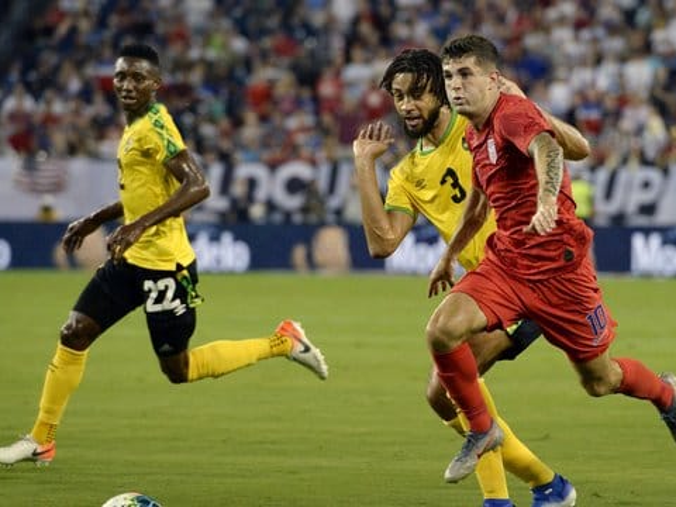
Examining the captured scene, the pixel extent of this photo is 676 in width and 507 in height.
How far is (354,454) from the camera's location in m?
21.0

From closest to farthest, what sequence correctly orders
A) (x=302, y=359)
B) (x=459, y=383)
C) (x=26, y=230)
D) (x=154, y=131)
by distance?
1. (x=459, y=383)
2. (x=154, y=131)
3. (x=302, y=359)
4. (x=26, y=230)

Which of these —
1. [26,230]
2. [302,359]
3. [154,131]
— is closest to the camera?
[154,131]

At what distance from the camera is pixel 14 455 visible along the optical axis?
63.5 feet

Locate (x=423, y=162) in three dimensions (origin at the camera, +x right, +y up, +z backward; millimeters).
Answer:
(420, 448, -17702)

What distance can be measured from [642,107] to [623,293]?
1020 cm

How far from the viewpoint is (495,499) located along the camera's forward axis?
1604 cm

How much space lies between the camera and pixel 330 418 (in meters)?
24.2

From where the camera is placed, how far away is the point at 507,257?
16232 millimetres

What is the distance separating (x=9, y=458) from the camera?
19.3 meters

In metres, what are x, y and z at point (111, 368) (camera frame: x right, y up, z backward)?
(-1.91, -0.97, -30.40)

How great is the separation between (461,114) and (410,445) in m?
5.69

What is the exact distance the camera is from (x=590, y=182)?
53.6 m

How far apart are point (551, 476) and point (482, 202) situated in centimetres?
146

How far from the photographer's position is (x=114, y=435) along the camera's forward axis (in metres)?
22.3

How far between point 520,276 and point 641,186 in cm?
3730

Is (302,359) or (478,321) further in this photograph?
(302,359)

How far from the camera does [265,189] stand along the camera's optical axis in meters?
54.4

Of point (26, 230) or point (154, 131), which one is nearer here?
point (154, 131)

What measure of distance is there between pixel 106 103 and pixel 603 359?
4297 centimetres

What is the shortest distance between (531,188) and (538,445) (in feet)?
18.6

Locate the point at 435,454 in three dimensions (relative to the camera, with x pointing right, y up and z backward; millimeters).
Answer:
(569, -1167, -20858)

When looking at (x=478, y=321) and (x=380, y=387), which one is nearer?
(x=478, y=321)
